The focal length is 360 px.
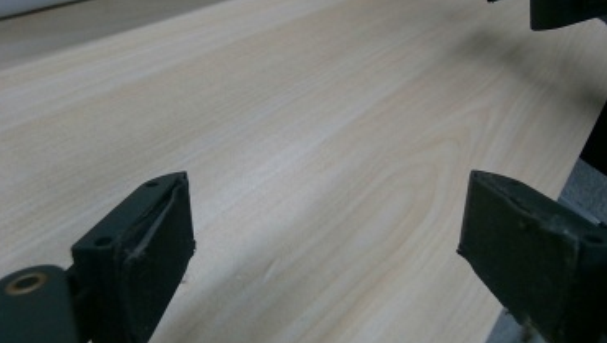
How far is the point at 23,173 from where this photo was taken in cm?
13.4

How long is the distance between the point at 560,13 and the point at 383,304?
17.5cm

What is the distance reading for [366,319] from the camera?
5.45 inches

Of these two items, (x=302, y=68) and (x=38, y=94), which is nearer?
(x=38, y=94)

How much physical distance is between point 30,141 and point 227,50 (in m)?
0.107

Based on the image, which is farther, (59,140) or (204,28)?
(204,28)

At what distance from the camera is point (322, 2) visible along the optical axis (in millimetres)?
260

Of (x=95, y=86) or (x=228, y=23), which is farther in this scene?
(x=228, y=23)

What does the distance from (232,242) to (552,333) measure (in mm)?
105

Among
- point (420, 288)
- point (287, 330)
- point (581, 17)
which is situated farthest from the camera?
point (581, 17)

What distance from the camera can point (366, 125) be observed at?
0.200 metres

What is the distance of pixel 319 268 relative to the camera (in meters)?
0.145

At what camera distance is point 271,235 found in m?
0.147

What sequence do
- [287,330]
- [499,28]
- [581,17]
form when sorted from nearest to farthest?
[287,330], [581,17], [499,28]

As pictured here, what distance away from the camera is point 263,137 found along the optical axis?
0.174 m

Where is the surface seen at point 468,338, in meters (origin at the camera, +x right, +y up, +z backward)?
(0.067, -0.068, -0.146)

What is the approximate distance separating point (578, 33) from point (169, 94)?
414 mm

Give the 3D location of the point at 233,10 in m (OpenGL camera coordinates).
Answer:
(-0.045, 0.103, -0.225)

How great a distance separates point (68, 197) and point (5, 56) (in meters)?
0.083

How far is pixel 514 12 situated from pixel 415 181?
0.909ft

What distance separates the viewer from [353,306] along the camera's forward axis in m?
0.140

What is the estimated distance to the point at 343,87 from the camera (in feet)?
0.697

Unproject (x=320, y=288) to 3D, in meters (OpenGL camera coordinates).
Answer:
(0.007, -0.046, -0.140)
